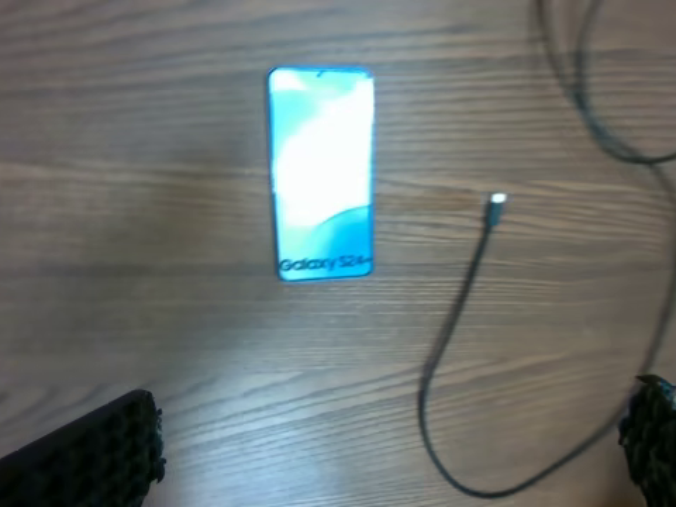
The phone lies at roughly 0.335 m from the camera.
In reality, the phone is 0.075 m wide.
